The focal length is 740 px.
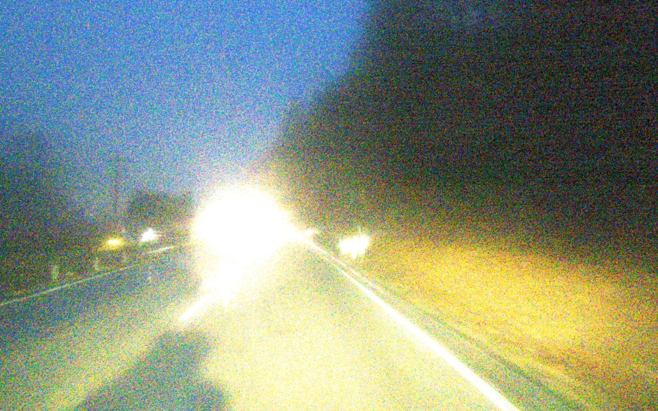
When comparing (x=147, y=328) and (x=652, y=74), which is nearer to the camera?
(x=147, y=328)

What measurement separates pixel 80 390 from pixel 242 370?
1710mm

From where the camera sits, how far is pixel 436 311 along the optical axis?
40.3 ft

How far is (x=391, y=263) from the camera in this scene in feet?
80.0

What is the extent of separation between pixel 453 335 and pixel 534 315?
1.28m

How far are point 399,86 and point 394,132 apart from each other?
9649 millimetres

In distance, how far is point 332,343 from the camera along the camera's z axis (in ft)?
31.7

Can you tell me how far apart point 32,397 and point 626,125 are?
14.8 metres

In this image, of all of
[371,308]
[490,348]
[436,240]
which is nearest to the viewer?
[490,348]

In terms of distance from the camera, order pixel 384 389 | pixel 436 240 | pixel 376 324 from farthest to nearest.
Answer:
pixel 436 240
pixel 376 324
pixel 384 389

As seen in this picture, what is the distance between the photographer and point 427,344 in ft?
32.5

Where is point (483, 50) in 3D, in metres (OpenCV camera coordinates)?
(4.66, -4.43, 22.60)

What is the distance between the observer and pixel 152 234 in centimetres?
3185

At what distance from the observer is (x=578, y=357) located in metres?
8.27

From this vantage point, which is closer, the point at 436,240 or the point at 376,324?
the point at 376,324

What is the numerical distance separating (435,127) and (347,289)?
1756 cm

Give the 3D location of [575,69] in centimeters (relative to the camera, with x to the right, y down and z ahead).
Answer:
(543, -286, 1659)

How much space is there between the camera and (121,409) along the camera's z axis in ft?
20.0

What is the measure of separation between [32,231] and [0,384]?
202 ft

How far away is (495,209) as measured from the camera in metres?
21.5

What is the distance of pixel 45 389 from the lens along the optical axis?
6.75 metres

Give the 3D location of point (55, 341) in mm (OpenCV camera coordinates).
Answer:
(-3494, 1658, 9395)

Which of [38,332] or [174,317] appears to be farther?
[174,317]
